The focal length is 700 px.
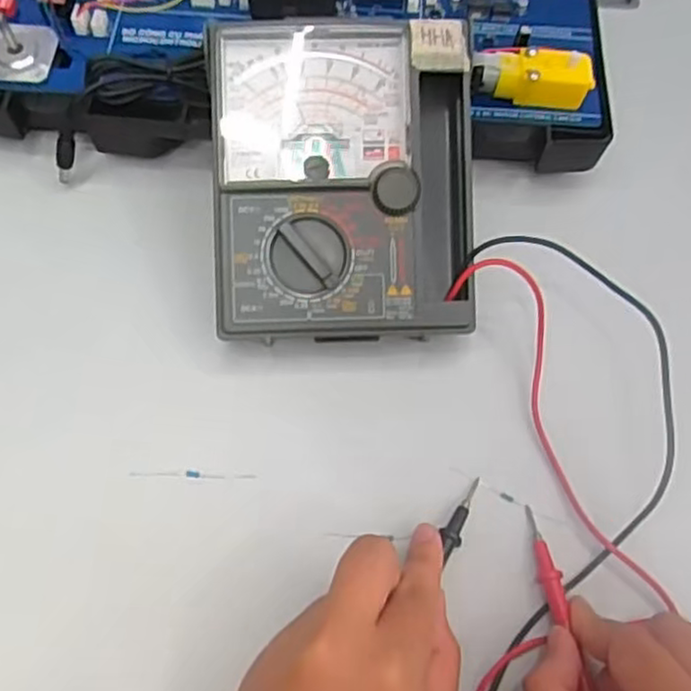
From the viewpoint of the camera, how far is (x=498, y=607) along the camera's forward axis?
30.8 centimetres

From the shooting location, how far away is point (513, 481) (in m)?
0.33

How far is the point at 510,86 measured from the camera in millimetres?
365

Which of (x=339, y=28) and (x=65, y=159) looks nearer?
(x=339, y=28)

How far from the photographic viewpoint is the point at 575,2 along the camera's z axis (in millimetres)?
403

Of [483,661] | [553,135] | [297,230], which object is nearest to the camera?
[483,661]

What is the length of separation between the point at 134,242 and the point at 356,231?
0.425 feet

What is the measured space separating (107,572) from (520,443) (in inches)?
7.86

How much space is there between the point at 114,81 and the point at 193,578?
0.25 meters

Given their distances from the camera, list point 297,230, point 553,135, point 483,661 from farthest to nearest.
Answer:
point 553,135, point 297,230, point 483,661

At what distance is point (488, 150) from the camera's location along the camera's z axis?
14.57 inches

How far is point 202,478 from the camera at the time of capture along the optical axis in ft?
1.08

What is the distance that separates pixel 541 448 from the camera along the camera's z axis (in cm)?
33.5

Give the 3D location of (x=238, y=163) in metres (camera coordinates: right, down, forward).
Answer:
(-0.050, -0.085, 0.329)

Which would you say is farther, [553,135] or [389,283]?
[553,135]

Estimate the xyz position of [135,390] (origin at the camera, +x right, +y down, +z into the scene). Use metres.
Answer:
(-0.104, 0.022, 0.346)

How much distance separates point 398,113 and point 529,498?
0.19 metres

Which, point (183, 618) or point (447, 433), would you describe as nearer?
point (183, 618)

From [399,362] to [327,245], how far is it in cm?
7.1

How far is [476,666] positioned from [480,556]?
4.6 cm

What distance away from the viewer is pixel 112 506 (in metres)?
0.33

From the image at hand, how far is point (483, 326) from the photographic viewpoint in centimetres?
36.0

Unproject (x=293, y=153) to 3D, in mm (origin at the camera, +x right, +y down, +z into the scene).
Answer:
(-24, -90, 330)
